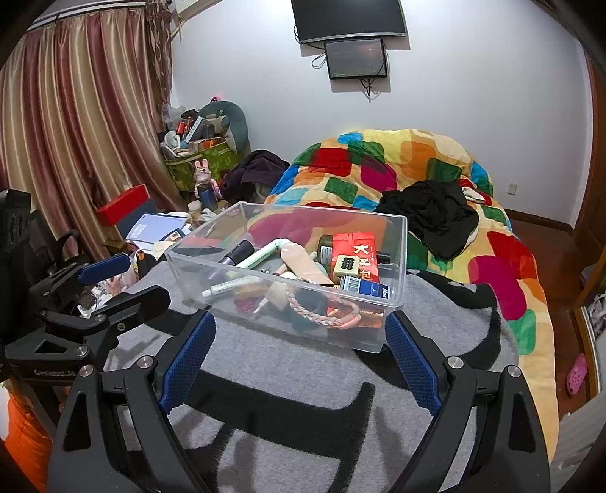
Input: Which object lies further away from the lens, the red packet at x=358, y=252 or point x=475, y=334?
Output: The red packet at x=358, y=252
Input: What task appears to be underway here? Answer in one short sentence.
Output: The gripper seems to be handling a container of small items, perhaps to move it.
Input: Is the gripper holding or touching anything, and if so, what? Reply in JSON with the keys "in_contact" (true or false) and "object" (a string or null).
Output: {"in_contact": true, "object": "clear plastic bin"}
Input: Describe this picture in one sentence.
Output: Black gripper arms with blue pads reach toward a clear plastic bin of assorted small items in a cluttered bedroom, with a colorful quilt and a black garment behind it and screens on the wall.
Input: distance camera point x=324, y=360
Roughly is fine.
Output: 20 centimeters
